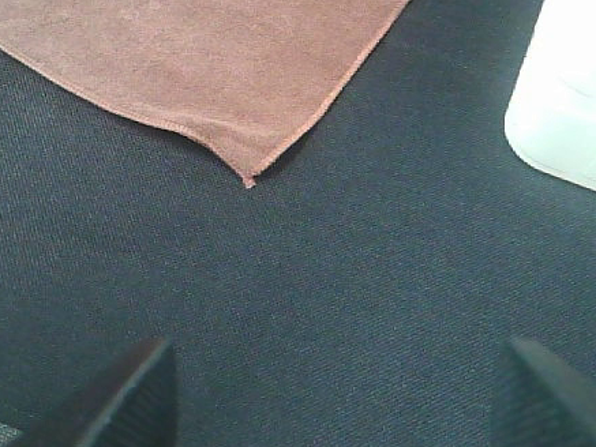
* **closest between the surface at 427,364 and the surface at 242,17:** the surface at 427,364
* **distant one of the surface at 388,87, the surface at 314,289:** the surface at 388,87
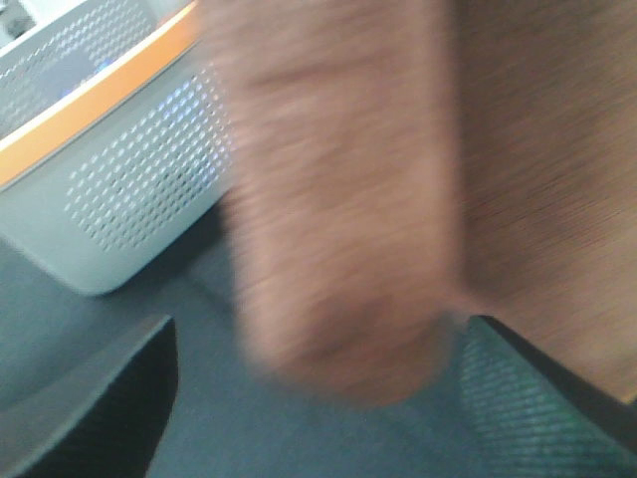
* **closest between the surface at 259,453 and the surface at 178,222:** the surface at 259,453
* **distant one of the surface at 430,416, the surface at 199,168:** the surface at 199,168
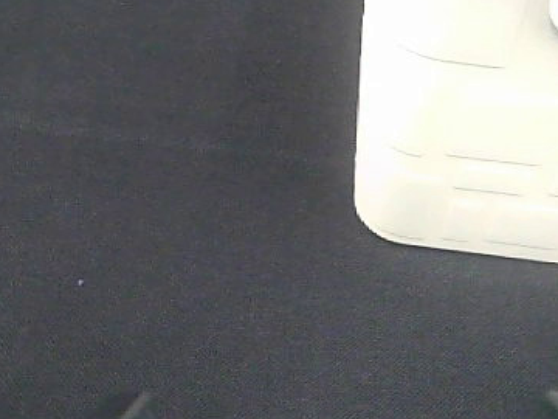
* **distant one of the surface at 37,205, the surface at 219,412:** the surface at 37,205
